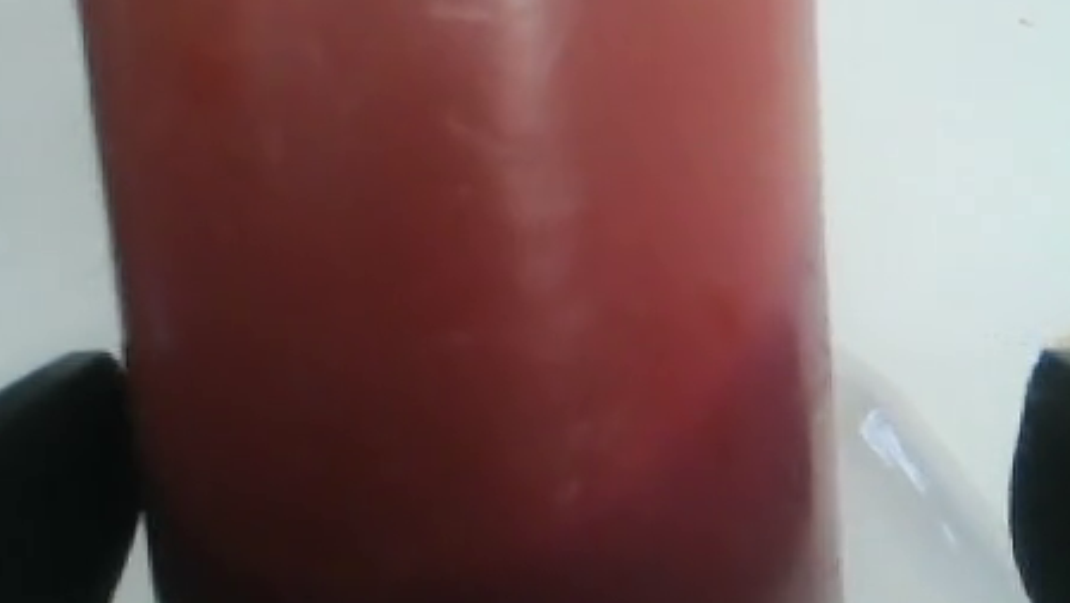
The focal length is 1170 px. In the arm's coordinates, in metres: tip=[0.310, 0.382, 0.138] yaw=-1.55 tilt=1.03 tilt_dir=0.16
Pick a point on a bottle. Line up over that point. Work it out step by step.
Bottle: at (463, 237)
Spot straight below the gripper: (569, 496)
Offset right in the image ≈ 0.000 m
Offset up in the image ≈ 0.002 m
Image right, in the arm's axes = (cos(yaw), sin(yaw)) = (cos(-1.55), sin(-1.55)) = (0.021, -1.000)
Image up, in the arm's axes = (-sin(yaw), cos(yaw)) = (1.000, 0.021)
Move = offset right · image right + offset up · image up = 0.000 · (0.021, -1.000) + 0.002 · (1.000, 0.021) = (0.002, 0.000) m
Target = tip + move = (0.310, 0.382) + (0.002, 0.000) = (0.312, 0.382) m
Length of the move = √(0.002² + 0.000²) = 0.002 m
Lined up already (within 0.02 m)? 0.002 < 0.02, so yes
